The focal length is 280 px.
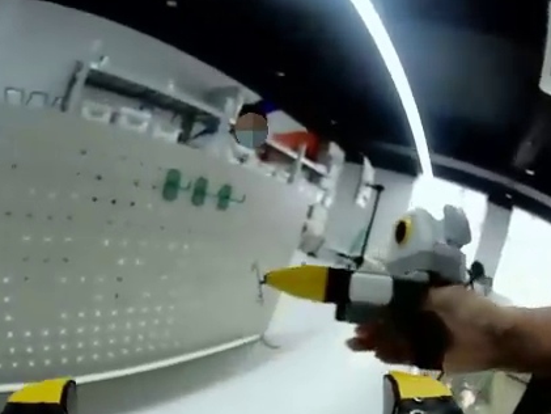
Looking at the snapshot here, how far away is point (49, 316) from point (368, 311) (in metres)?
0.356

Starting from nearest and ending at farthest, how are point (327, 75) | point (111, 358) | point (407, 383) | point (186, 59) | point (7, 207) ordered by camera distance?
point (407, 383) < point (7, 207) < point (111, 358) < point (186, 59) < point (327, 75)

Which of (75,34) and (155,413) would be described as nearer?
(155,413)

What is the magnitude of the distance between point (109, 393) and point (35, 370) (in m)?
0.120

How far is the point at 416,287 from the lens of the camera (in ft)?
0.623

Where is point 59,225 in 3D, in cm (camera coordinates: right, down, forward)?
(-23.7, 1.3, 24.1)

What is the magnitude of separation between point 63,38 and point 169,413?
299.4cm

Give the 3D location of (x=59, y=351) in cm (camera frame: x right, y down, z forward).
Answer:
(-28.5, 18.6, 25.0)

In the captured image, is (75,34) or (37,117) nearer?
(37,117)

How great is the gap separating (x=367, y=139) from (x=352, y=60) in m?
2.258

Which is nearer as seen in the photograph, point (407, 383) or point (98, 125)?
point (407, 383)

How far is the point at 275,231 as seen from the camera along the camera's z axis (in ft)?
1.881

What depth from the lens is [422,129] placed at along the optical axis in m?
3.242

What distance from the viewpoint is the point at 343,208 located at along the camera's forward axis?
5.317 meters

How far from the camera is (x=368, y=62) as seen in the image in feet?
9.205

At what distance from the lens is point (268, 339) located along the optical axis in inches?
25.07

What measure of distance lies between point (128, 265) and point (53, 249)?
0.109m

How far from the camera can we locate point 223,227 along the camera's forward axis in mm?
450

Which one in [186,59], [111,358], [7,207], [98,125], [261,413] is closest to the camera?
[7,207]

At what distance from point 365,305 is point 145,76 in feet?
10.159

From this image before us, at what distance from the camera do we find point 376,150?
5249 millimetres

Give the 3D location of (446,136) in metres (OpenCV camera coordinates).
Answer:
(2.716, -1.181, 3.684)

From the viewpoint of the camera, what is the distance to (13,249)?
19.7 centimetres
